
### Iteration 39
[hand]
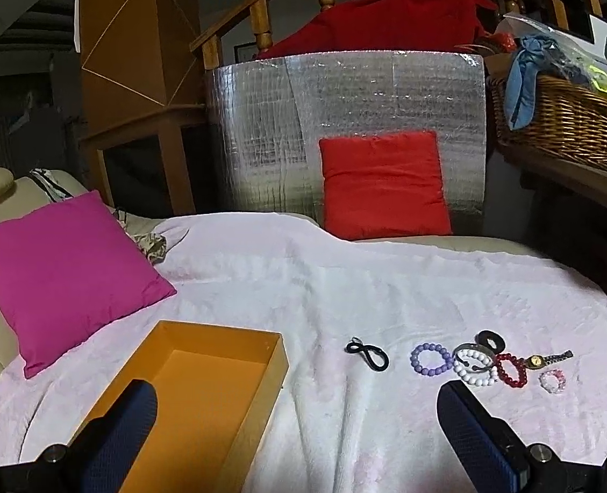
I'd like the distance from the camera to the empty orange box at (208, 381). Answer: ~41 cm

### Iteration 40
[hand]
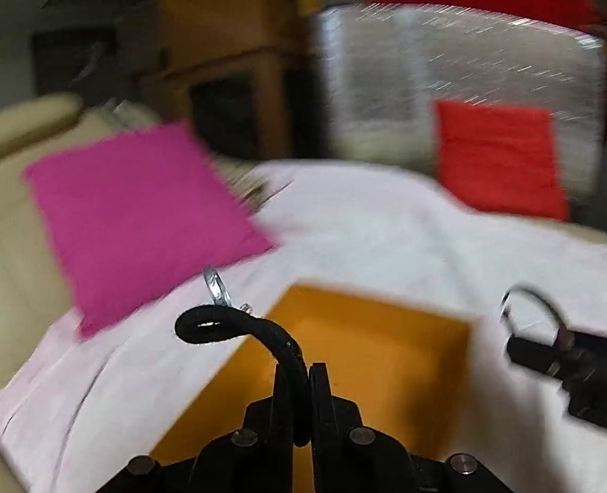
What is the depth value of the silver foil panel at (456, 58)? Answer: ~86 cm
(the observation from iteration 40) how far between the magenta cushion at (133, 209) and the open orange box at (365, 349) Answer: ~43 cm
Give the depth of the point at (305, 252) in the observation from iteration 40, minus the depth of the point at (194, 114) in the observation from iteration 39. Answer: -52 cm
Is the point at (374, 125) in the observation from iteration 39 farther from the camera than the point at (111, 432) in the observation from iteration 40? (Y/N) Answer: Y
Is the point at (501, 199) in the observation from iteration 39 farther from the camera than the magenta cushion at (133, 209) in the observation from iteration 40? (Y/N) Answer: Y
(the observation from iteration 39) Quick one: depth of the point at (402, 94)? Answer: ~104 cm
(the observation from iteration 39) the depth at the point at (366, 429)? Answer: ~33 cm
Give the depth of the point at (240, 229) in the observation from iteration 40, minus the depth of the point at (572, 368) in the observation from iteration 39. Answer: 25 cm
